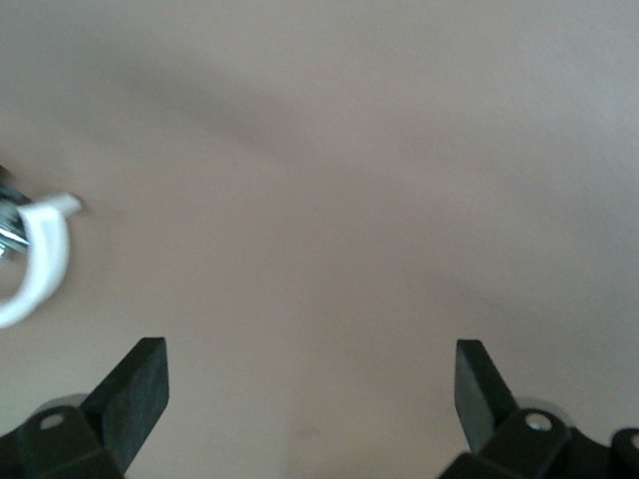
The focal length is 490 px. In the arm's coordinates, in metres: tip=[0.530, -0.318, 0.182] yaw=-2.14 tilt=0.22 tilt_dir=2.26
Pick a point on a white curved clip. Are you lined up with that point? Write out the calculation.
White curved clip: pixel (44, 216)
Going straight down, the gripper lands at: (345, 192)
Gap right in the image ≈ -0.212 m
Gap up in the image ≈ -0.013 m
Image right, in the arm's axes = (cos(yaw), sin(yaw)) = (cos(-2.14), sin(-2.14)) = (-0.539, -0.842)
Image up, in the arm's axes = (-sin(yaw), cos(yaw)) = (0.842, -0.539)
Move = gap right * image right + gap up * image up = -0.212 * (-0.539, -0.842) + (-0.013) * (0.842, -0.539) = (0.103, 0.186) m
Goal = tip + move = (0.530, -0.318) + (0.103, 0.186) = (0.633, -0.132) m
Distance to move = sqrt(0.103^2 + 0.186^2) = 0.213 m
Lined up (within 0.02 m)? 0.213 >= 0.02, so no
